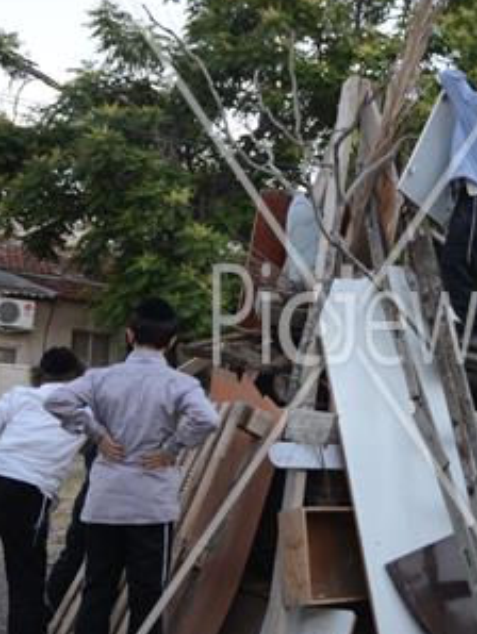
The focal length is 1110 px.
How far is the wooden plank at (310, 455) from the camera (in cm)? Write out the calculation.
Opposite edges: (268, 455), (343, 457)
Real size ≈ 36.4 cm
Size in the image = √((343 - 268)² + (457 - 455)²) = 75 px
Distance from the camera = focal length · real size / size in the image = 1110 · 36.4 / 75 = 538.7 cm
